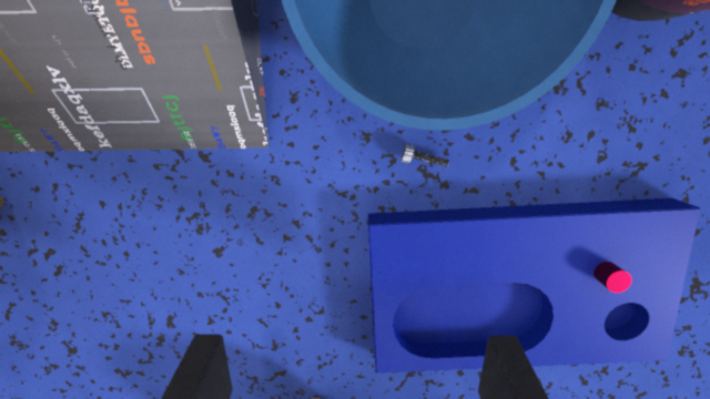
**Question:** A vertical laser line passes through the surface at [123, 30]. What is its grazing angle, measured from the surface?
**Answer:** 56°.

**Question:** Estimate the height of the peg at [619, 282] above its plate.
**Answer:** 0.8cm.

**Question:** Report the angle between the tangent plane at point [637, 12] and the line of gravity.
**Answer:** 0°.

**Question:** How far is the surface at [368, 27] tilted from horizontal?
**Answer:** 41°.

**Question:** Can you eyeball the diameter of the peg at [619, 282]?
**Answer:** 0.8cm.

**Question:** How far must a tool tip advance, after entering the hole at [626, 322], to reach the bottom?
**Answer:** 0.8cm.

